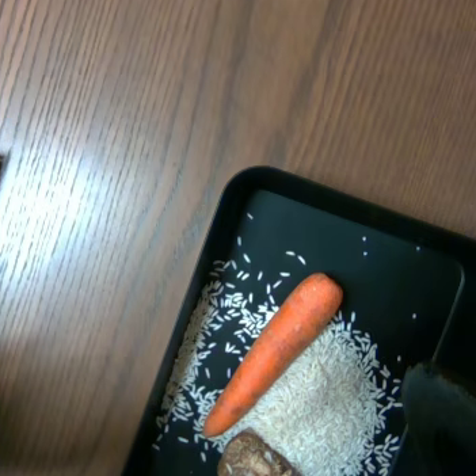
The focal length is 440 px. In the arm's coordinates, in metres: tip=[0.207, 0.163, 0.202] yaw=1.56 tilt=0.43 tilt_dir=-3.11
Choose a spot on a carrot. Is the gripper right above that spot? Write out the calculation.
Carrot: at (275, 353)
Spot straight below the gripper: (200, 277)
Gap right in the image ~ 0.050 m
Gap up in the image ~ -0.047 m
Image right, in the arm's axes = (cos(yaw), sin(yaw)) = (cos(1.56), sin(1.56)) = (0.011, 1.000)
Image up, in the arm's axes = (-sin(yaw), cos(yaw)) = (-1.000, 0.011)
Move = gap right * image right + gap up * image up = 0.050 * (0.011, 1.000) + (-0.047) * (-1.000, 0.011) = (0.048, 0.049) m
Target = tip + move = (0.207, 0.163) + (0.048, 0.049) = (0.255, 0.212) m
Distance to move = sqrt(0.048**2 + 0.049**2) = 0.069 m
Lined up (within 0.02 m)? 0.069 >= 0.02, so no
